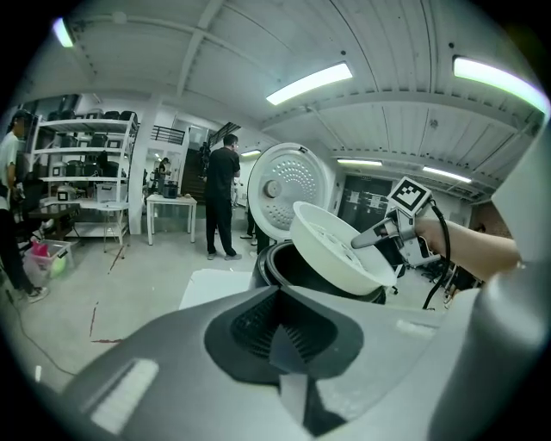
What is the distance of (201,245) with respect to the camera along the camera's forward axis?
82.98 inches

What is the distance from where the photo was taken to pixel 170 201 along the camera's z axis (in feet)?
5.538

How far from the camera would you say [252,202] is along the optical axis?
283 mm

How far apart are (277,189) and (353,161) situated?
350.2cm

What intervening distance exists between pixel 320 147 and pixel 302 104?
1519 mm

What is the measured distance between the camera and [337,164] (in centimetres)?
405.9

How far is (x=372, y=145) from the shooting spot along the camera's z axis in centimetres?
251.3

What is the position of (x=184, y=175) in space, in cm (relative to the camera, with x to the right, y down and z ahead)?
(-316.2, -163.6, 379.0)

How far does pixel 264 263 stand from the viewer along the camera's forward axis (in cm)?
22.7

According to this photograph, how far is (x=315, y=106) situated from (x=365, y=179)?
3.716 m

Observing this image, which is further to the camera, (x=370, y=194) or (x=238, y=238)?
(x=370, y=194)

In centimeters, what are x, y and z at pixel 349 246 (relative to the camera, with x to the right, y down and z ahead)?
(17.2, 5.7, 28.4)

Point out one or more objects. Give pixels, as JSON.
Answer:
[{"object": "tray", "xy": [331, 250]}]

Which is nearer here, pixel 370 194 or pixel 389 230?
pixel 389 230

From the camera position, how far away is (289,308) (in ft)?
0.287

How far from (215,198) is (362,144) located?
350.7 centimetres

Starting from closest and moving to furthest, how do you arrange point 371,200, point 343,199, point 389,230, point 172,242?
point 389,230 → point 172,242 → point 371,200 → point 343,199

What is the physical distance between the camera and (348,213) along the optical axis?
4.843 metres
